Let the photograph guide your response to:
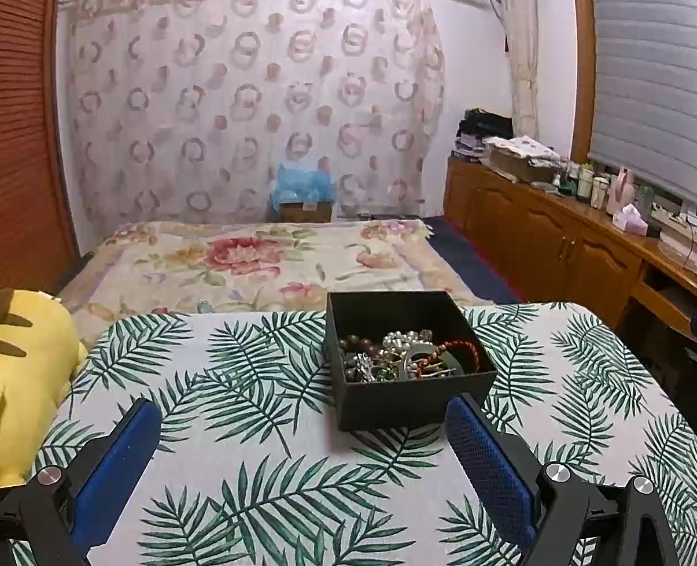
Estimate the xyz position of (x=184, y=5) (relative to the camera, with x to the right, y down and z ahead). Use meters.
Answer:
(-0.854, -1.609, 1.403)

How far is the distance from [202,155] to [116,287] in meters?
1.27

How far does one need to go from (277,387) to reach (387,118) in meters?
2.08

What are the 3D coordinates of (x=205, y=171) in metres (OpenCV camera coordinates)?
(-0.833, -0.674, 1.918)

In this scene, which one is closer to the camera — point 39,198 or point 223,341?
point 223,341

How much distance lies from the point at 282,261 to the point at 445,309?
0.89 m

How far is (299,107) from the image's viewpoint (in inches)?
75.09

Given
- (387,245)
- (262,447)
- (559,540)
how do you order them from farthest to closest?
(387,245)
(262,447)
(559,540)

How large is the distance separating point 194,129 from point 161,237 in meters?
0.92

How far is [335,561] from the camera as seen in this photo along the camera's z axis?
17.5cm

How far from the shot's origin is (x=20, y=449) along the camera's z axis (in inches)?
11.87

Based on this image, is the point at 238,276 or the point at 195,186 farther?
the point at 195,186

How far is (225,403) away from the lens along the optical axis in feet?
0.93

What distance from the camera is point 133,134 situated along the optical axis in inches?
65.99

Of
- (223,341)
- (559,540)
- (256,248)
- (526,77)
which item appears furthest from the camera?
(526,77)

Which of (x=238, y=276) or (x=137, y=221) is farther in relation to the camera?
(x=137, y=221)

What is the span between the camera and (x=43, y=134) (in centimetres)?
76.3

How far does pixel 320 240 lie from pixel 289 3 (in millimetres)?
1496

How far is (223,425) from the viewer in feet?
0.86

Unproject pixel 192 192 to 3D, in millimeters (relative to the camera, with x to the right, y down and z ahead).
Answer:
(-921, -559, 1950)

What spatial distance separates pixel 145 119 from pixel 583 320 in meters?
2.18

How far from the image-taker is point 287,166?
81.24 inches

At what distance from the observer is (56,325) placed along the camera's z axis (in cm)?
48.5
